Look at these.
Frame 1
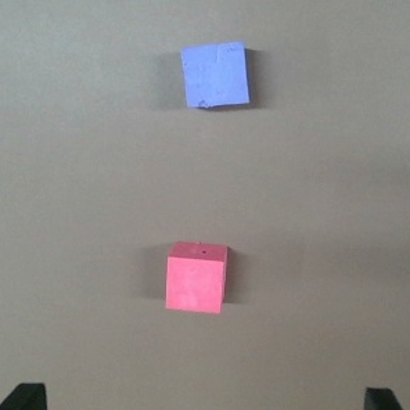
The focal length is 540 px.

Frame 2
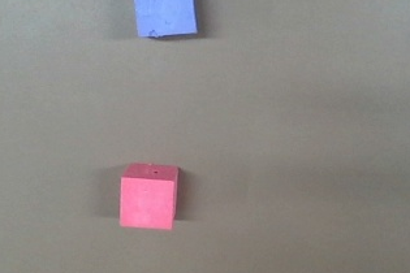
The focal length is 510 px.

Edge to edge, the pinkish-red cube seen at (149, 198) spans 6.4 centimetres.
